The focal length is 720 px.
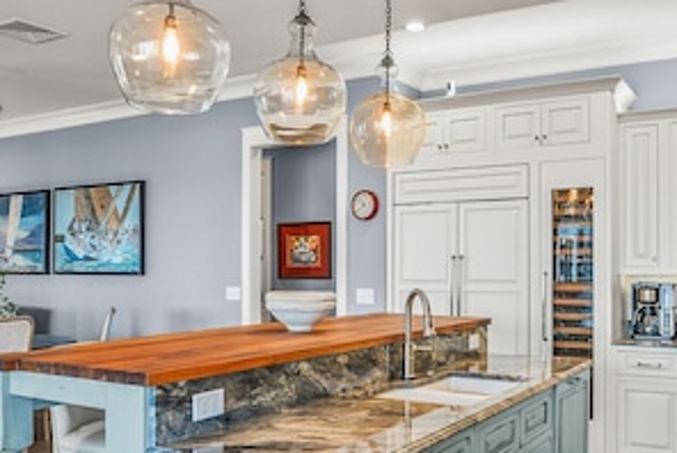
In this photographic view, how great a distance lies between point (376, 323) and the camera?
11.1 feet

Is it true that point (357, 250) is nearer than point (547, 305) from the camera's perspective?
No

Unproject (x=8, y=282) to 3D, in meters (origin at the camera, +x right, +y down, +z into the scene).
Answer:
(-3.50, 0.62, 8.06)

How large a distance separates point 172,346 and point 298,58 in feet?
4.31

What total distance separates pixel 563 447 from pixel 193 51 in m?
2.33

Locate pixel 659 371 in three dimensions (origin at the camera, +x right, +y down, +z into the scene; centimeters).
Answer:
(201, 91, 432)

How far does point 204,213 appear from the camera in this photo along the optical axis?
21.4 feet

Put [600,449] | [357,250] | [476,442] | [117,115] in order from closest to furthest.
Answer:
[476,442]
[600,449]
[357,250]
[117,115]

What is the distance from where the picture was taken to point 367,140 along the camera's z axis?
3587mm

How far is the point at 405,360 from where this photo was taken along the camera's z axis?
296 centimetres

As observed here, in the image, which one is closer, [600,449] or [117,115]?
[600,449]

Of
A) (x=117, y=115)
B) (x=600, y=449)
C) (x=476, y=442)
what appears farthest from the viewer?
(x=117, y=115)

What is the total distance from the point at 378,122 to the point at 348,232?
7.34 feet

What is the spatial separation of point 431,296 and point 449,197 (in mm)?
714

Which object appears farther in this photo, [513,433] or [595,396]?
[595,396]

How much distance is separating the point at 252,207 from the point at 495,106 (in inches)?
89.4

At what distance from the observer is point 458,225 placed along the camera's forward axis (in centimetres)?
507

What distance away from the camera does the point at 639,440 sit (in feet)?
14.3

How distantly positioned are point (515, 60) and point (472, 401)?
3418mm

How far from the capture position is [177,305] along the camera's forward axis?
264 inches

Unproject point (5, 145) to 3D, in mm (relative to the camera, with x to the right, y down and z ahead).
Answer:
(-3501, -844, 8104)

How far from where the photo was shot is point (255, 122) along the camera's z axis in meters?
6.22

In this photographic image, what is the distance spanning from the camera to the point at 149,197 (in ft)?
22.7
